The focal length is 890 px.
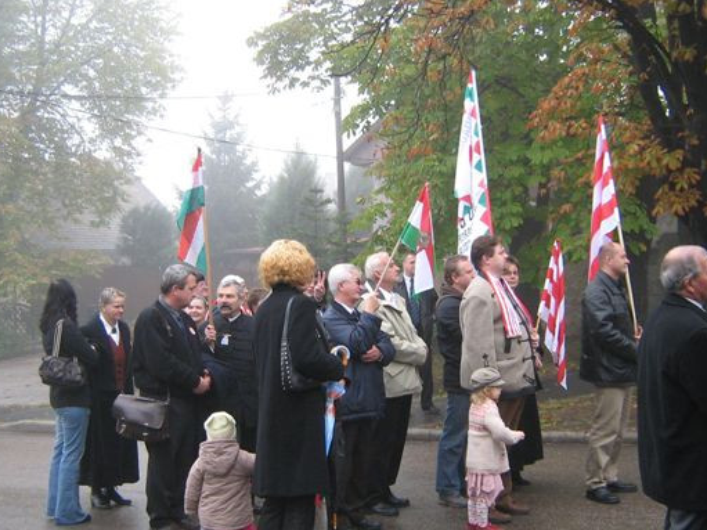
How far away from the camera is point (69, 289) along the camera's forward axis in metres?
7.16

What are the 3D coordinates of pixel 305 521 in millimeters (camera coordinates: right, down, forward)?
(-266, 1405, 4840)

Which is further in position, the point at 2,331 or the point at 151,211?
the point at 151,211

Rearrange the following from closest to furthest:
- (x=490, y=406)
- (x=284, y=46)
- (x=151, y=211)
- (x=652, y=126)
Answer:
(x=490, y=406) → (x=652, y=126) → (x=284, y=46) → (x=151, y=211)

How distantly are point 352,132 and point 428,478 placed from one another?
9.05 meters

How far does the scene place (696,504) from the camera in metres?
4.21

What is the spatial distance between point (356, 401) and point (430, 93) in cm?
871

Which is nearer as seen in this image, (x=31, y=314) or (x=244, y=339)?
(x=244, y=339)

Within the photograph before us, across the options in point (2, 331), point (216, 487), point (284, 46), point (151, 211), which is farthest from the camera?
point (151, 211)

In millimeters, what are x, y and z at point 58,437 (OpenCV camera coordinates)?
(-2357, 1383, 7079)

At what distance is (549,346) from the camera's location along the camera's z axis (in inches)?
354

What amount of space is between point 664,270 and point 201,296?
3906 mm

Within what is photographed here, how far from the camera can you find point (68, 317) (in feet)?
23.4

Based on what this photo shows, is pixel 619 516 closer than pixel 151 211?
Yes

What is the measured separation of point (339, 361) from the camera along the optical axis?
494 centimetres

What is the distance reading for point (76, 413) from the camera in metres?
7.03

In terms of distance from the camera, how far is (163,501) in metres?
6.49

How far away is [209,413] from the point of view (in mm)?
6820

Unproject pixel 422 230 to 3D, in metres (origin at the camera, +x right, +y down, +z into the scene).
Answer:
(0.59, -0.29, 7.53)

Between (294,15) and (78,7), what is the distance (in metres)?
15.7

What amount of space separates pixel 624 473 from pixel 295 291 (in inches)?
165

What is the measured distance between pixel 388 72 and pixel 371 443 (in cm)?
806

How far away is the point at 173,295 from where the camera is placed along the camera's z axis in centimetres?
647
